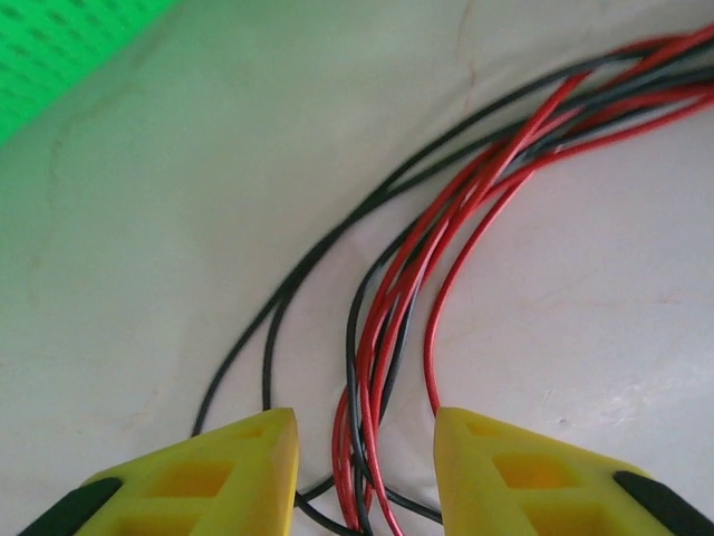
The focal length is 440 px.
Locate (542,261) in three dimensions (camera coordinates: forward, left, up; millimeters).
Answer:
(147, -62, 2)

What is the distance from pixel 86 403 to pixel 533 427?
17.8 cm

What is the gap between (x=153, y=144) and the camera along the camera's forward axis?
16.4 centimetres

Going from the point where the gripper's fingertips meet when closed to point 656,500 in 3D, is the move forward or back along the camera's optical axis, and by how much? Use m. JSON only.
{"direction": "back", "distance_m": 0.037}

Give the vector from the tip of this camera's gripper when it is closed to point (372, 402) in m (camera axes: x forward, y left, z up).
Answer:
(0.064, -0.004, -0.014)

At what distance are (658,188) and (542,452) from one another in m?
0.111

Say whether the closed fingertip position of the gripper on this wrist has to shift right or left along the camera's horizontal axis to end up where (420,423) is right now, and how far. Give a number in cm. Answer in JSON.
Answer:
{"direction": "right", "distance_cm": 2.1}

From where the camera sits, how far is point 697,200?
0.138 m

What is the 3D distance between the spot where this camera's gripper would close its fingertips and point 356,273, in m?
0.072

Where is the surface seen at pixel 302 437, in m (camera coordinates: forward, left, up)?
(0.168, 0.021, -0.065)

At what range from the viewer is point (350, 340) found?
0.521ft

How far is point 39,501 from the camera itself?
0.192 meters

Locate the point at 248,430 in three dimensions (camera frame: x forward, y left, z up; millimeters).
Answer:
(81, 20, -30)

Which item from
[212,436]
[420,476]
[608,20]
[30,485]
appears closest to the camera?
[212,436]

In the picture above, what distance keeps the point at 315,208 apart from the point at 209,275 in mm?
49

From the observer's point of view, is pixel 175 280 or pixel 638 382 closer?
pixel 638 382

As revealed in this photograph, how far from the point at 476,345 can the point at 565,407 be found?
0.037 metres

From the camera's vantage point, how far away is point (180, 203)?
0.165 m

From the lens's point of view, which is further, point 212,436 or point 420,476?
point 420,476

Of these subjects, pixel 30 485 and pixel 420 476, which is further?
pixel 30 485

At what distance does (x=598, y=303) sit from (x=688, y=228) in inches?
1.42

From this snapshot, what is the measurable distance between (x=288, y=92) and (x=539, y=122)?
8.5cm

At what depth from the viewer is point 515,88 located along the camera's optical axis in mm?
142

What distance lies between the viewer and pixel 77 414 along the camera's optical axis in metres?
0.183

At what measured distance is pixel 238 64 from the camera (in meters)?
0.155

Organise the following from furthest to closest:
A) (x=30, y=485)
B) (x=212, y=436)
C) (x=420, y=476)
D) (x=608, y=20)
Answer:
1. (x=30, y=485)
2. (x=420, y=476)
3. (x=608, y=20)
4. (x=212, y=436)

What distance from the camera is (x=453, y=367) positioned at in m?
0.156
